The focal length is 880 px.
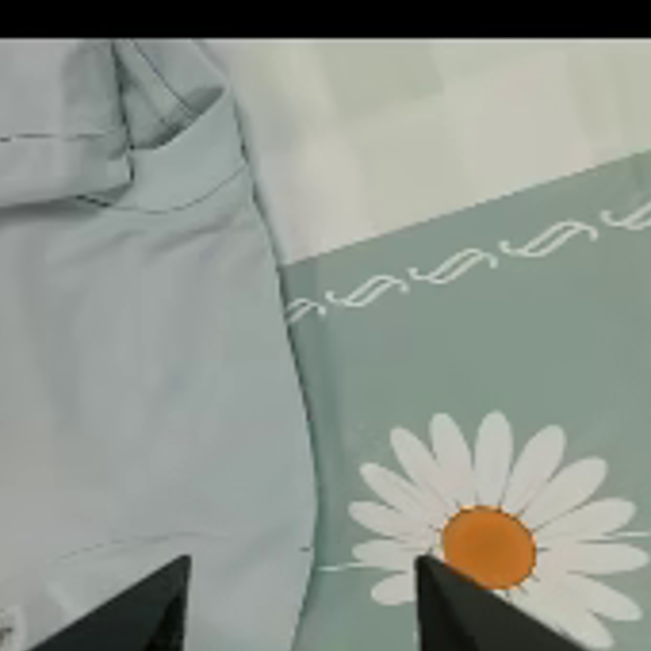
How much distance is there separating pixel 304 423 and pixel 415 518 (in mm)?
62

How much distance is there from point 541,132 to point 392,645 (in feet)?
0.760

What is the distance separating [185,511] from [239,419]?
0.062 meters

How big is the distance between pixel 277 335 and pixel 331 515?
0.084m

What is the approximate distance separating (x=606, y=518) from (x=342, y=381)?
0.117 meters

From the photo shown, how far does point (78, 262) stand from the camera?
39.4cm

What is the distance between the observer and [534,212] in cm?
31.5

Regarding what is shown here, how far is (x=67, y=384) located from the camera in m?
0.420

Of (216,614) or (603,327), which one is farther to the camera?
(216,614)

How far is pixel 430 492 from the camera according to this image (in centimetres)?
36.2

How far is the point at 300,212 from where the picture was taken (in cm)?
34.9

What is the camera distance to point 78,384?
41.8 centimetres

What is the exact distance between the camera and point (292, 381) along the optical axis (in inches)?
14.67

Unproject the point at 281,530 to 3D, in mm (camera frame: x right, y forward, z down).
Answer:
(-20, 396, 94)

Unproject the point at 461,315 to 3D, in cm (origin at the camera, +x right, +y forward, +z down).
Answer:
(5.1, 33.7, -0.3)

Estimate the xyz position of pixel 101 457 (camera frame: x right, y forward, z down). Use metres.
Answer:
(-0.111, 0.426, 0.065)

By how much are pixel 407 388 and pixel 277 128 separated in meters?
0.113

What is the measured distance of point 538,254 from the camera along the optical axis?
0.319 m

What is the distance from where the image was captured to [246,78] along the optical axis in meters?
0.339
